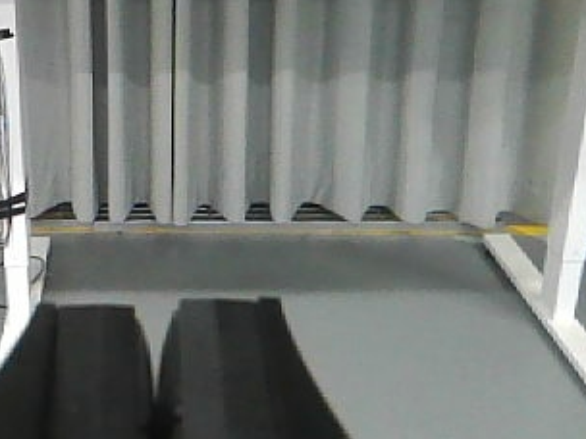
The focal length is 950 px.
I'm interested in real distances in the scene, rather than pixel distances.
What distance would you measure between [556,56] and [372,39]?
40.7 cm

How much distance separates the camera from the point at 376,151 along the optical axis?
7.412 feet

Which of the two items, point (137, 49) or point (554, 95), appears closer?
point (137, 49)

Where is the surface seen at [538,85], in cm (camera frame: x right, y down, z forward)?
(54.9, -30.6, 223.1)

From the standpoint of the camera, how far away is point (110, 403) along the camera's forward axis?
0.10m

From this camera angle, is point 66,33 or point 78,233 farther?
point 78,233

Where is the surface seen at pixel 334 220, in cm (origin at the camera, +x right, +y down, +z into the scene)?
(9.7, 0.1, 229.9)

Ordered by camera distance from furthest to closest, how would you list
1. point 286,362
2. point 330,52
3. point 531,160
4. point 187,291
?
point 531,160 > point 330,52 > point 187,291 > point 286,362

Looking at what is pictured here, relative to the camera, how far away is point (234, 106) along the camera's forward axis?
211.4 centimetres

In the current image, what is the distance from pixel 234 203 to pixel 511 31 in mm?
719

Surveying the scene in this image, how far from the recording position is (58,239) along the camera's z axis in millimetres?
2166

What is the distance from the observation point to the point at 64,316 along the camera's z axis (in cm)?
10.9

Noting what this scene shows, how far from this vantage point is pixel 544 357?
188.5 cm

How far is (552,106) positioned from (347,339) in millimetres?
771

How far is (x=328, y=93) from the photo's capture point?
2.18 metres

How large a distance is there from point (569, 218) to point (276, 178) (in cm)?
64.9

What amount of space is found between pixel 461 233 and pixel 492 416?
0.69 metres

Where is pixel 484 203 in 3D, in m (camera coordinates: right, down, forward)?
(0.439, -0.042, 2.299)

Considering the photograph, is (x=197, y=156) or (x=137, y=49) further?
(x=197, y=156)

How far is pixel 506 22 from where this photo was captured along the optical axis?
2.11 metres

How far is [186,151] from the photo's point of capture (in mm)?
2142

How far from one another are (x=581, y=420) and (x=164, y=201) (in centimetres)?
96.9

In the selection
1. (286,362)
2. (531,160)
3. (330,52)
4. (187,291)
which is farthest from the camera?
(531,160)
